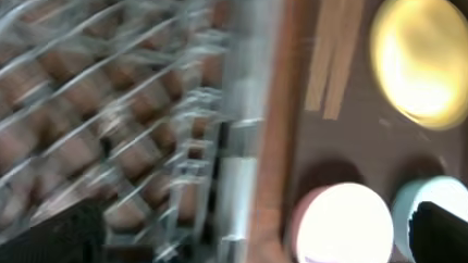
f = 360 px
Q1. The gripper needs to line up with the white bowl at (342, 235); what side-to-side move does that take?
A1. right by 3.9 inches

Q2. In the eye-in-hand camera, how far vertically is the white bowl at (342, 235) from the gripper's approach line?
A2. down by 10.6 inches

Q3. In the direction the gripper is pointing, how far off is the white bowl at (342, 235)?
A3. about 9.3 inches

